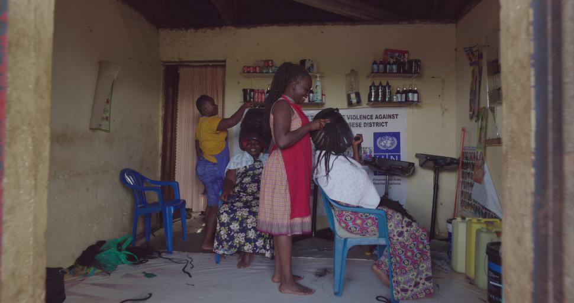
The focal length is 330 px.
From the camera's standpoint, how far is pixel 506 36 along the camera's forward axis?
0.82m

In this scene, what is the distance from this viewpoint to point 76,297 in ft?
7.32

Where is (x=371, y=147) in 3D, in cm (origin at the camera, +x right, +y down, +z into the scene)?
(104, -5, 411)

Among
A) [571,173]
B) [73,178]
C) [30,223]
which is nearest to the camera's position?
[571,173]

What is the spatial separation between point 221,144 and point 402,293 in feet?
7.46

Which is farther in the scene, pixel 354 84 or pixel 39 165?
pixel 354 84

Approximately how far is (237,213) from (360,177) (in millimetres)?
1123

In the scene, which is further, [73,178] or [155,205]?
[155,205]

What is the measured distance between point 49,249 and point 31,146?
2.18 m

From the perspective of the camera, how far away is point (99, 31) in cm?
310

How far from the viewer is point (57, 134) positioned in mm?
2570

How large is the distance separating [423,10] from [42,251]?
209 inches

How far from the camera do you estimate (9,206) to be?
752mm

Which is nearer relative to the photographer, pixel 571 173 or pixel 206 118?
pixel 571 173

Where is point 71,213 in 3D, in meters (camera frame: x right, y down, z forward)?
(-1.77, 0.51, 2.74)

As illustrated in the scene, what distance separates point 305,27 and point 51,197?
3.22 metres

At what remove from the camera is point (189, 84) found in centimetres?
461

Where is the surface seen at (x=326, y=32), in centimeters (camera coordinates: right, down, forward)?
(50, -148, 415)

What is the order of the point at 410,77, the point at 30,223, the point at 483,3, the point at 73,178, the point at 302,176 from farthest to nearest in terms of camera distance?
the point at 410,77 > the point at 483,3 > the point at 73,178 > the point at 302,176 > the point at 30,223

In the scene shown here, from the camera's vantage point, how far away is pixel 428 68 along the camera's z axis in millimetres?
4043

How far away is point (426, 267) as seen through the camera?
2121 millimetres

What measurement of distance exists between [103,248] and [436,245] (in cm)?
322

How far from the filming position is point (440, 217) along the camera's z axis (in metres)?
4.01
